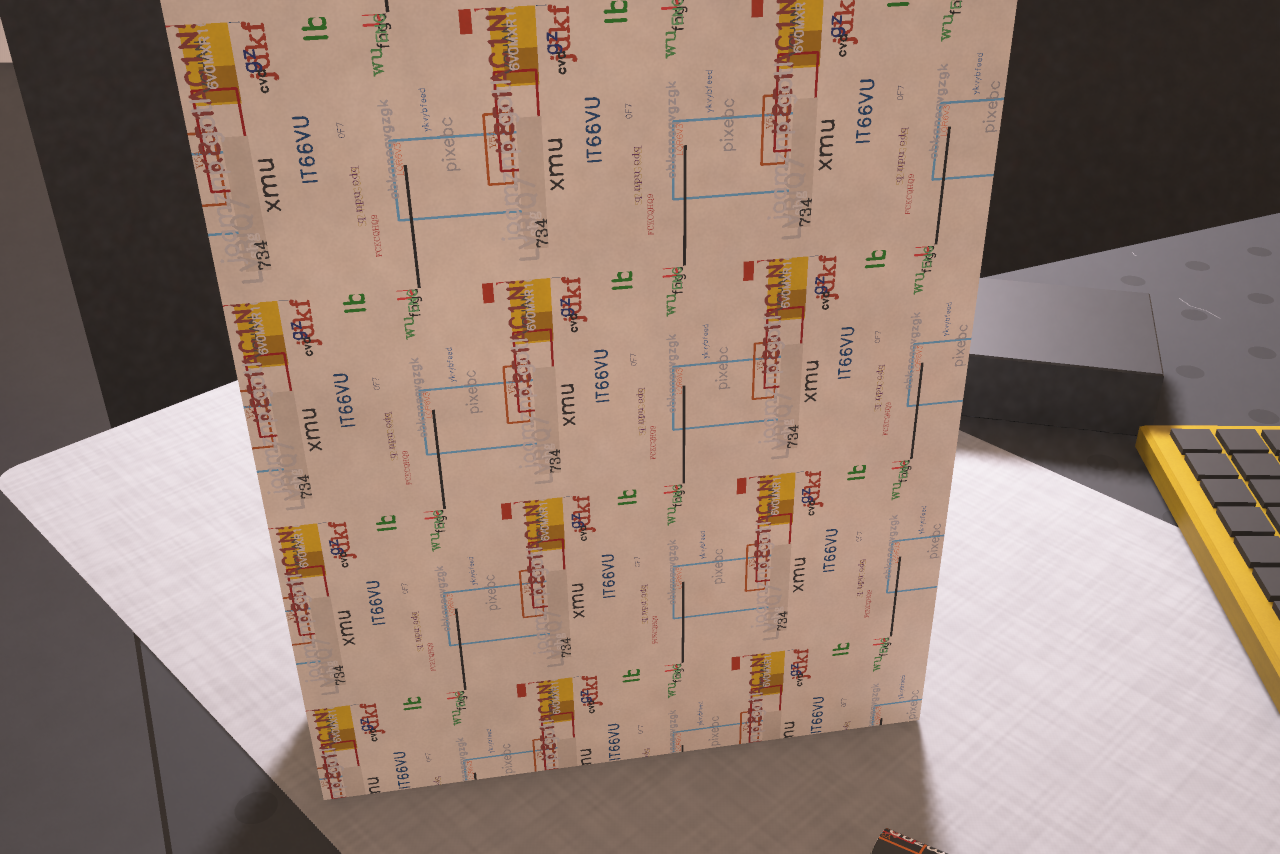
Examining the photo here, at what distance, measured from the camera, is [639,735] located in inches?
16.05

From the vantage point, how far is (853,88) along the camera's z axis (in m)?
0.308

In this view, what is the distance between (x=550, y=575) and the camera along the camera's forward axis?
369mm

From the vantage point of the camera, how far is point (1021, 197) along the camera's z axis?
44.18 inches

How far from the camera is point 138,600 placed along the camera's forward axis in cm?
48.5

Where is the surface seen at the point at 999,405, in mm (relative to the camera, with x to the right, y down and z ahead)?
(162, -10, 581)

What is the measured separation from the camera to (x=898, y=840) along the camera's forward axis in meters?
0.361

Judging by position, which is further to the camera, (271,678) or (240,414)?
(240,414)

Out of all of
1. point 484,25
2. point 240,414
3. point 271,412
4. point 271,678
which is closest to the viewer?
point 484,25

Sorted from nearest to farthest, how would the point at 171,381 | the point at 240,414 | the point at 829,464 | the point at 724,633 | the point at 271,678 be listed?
the point at 829,464 → the point at 724,633 → the point at 271,678 → the point at 240,414 → the point at 171,381

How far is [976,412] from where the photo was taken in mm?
586

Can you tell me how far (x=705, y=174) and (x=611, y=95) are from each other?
0.101 ft

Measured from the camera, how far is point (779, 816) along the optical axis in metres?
0.393

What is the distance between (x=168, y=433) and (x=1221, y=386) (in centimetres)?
49.0

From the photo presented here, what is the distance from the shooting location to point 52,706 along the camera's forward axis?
1.331 m

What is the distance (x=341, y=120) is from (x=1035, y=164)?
0.928m

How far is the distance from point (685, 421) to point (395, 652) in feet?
0.359

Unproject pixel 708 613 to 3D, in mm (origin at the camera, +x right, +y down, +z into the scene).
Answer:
(20, 56, 386)

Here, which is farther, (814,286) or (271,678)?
(271,678)

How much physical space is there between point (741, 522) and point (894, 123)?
0.395 ft

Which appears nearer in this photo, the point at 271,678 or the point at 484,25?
the point at 484,25

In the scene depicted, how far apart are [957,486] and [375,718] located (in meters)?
0.271

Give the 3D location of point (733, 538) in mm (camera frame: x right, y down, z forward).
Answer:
(27, 32, 373)
